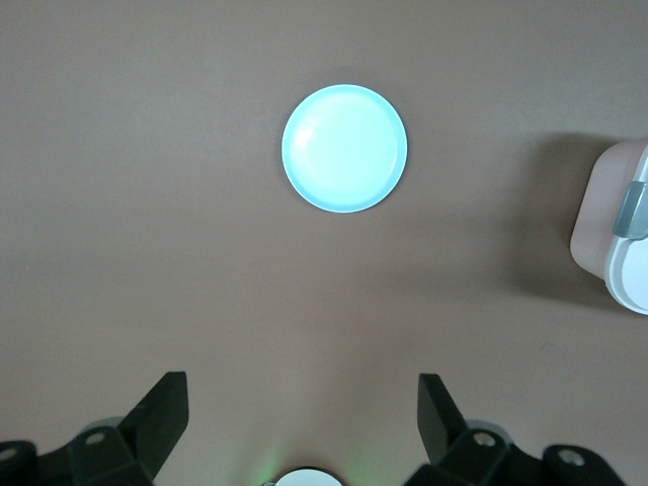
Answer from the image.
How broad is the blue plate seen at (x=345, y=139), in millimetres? 184 millimetres
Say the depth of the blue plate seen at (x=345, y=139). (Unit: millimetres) 585 millimetres
